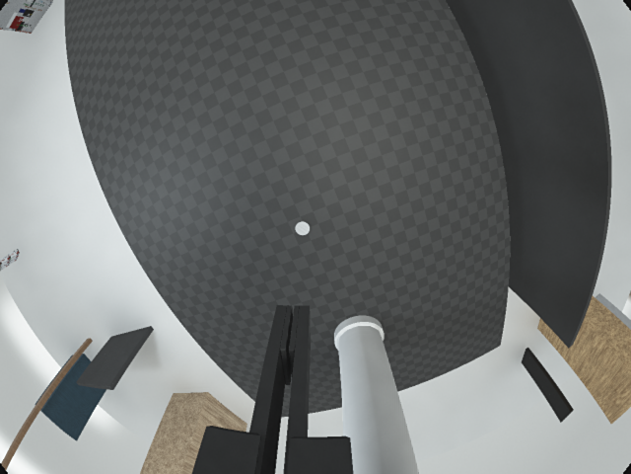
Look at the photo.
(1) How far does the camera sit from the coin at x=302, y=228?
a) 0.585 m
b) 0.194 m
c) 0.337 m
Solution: c
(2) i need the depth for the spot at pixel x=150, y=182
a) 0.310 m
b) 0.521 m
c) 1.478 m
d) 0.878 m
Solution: a
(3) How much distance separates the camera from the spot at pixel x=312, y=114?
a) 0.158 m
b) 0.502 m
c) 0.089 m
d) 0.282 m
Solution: d
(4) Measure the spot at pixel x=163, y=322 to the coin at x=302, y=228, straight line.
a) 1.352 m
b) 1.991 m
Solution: a
